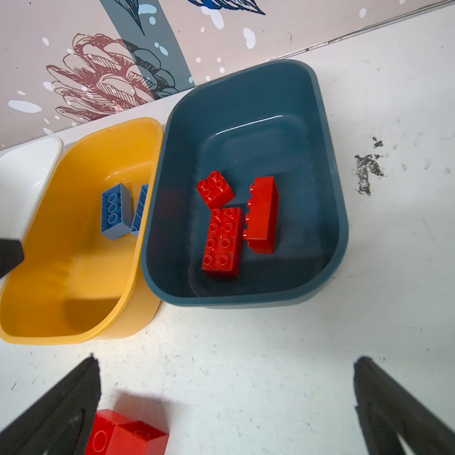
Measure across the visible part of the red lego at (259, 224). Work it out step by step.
True size ~ 6.9 cm
Edges: (257, 253), (264, 177)
Apparent size = sqrt((264 - 257)**2 + (253 - 177)**2) = 76 px
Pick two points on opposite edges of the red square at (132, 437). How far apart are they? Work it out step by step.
True size ~ 4.2 cm
Edges: (112, 437), (168, 437)
Apparent size = 168 - 112 = 56 px
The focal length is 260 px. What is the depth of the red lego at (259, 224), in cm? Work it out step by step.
Depth = focal length * true size / apparent size = 260 * 6.9 / 76 = 23.6 cm
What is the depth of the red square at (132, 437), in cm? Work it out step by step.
Depth = focal length * true size / apparent size = 260 * 4.2 / 56 = 19.5 cm
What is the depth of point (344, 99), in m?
0.306
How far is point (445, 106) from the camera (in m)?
0.257
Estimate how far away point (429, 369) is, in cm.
17.3
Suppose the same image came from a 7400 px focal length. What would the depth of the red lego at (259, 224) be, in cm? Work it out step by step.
Depth = focal length * true size / apparent size = 7400 * 6.9 / 76 = 671.8 cm
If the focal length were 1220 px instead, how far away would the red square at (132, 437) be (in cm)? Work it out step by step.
Depth = focal length * true size / apparent size = 1220 * 4.2 / 56 = 91.5 cm
